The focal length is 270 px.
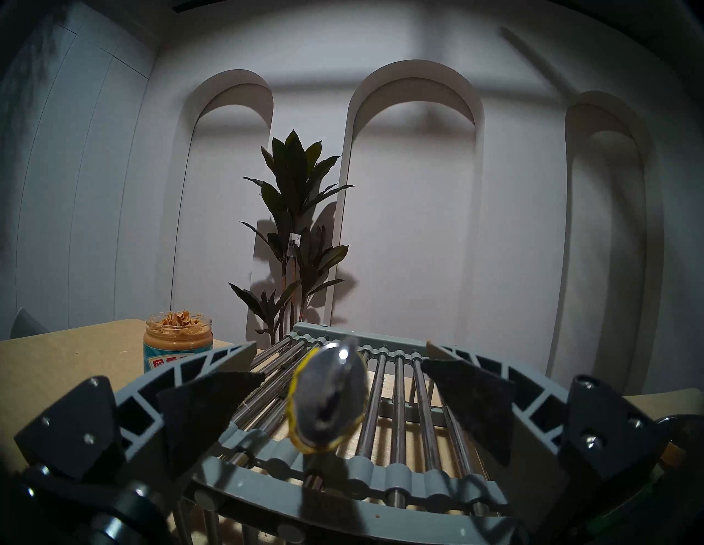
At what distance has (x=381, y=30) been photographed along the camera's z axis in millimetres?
1495

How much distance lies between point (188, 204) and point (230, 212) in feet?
1.294

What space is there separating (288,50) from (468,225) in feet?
5.423

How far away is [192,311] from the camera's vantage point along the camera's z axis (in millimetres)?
1937

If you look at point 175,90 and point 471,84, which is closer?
point 471,84

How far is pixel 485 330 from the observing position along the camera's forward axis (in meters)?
1.413

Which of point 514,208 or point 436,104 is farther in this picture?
point 436,104

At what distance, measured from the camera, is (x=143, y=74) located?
5.571ft

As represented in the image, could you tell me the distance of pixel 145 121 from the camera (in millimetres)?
1793

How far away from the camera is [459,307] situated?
1.593 meters

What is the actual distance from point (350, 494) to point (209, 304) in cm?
207.0

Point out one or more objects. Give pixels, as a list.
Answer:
- knife (327, 396)

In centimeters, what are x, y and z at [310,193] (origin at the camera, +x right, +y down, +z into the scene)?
(-20.2, -43.7, 150.0)

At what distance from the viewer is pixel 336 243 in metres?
1.658

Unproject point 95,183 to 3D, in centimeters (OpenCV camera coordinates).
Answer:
(-174.2, -60.4, 155.5)

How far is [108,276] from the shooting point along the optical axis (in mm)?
1788

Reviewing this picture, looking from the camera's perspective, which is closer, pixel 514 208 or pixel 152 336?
pixel 152 336

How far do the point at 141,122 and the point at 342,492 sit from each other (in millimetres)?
2656
